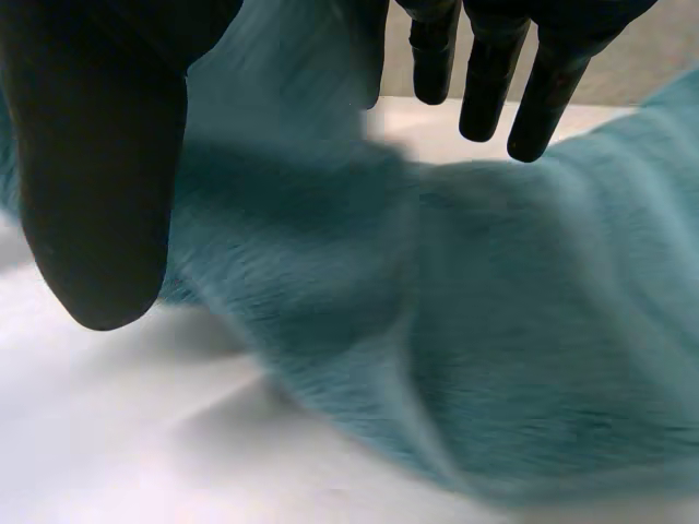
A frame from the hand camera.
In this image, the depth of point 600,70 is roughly 0.541m.
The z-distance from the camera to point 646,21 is 0.488m.
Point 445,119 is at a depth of 0.616m.
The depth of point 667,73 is 0.492m.
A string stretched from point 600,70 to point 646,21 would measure 0.065m.
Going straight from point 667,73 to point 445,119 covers 0.261m.
